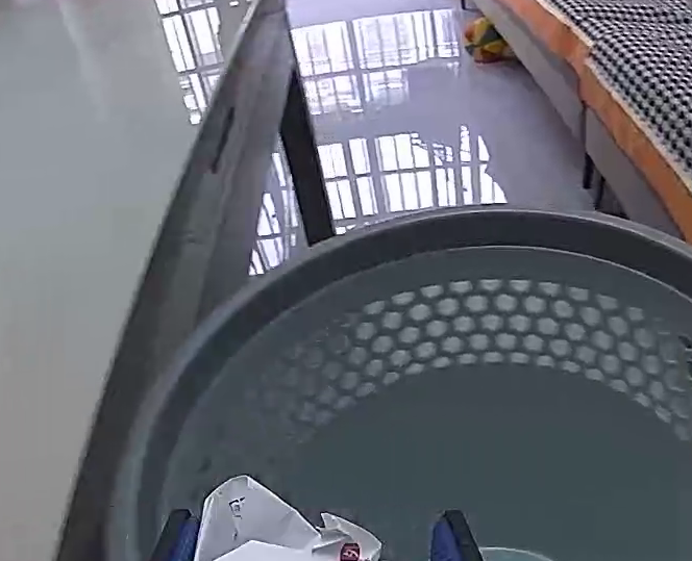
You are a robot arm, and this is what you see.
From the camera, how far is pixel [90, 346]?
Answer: 9.1 inches
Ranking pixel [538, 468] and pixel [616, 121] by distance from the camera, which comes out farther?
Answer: pixel [616, 121]
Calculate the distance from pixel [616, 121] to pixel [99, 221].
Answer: 40.0 inches
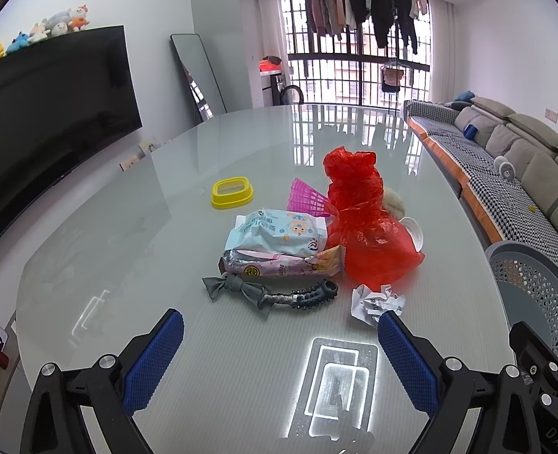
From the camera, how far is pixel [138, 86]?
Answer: 52.8 inches
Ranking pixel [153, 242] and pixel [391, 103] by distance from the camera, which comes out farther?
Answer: pixel [391, 103]
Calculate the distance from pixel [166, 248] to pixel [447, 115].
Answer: 120.7 inches
